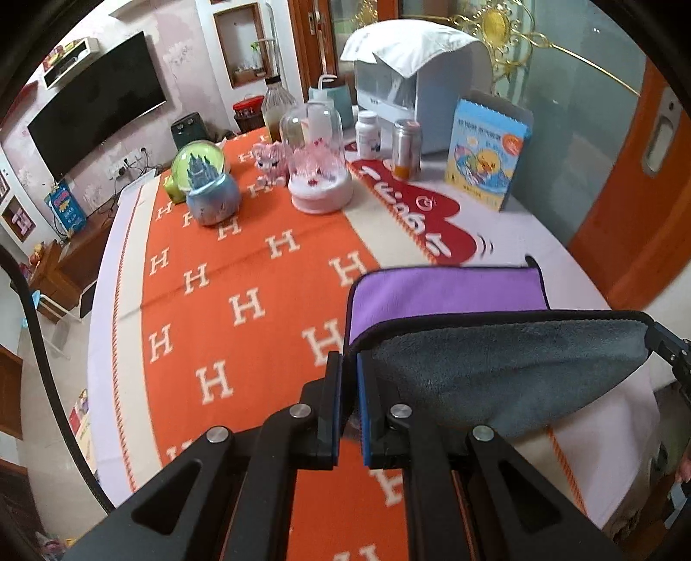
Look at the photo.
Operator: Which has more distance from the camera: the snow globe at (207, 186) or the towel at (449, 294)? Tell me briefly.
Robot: That would be the snow globe.
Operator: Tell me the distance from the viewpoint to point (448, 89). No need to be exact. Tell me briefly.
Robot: Roughly 366 millimeters.
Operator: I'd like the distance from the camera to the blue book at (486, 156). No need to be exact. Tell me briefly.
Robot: Estimated at 352 millimeters.
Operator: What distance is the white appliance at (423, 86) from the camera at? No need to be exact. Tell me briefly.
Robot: It's 355 millimeters away.
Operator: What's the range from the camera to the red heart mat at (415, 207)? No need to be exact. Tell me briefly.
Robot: About 422 millimeters from the camera.
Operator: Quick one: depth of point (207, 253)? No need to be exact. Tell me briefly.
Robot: That's 404 millimeters.
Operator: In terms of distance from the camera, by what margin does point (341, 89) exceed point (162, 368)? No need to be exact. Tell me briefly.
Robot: 216 millimeters, approximately.
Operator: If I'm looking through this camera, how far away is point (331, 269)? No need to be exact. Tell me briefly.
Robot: 364 millimeters.
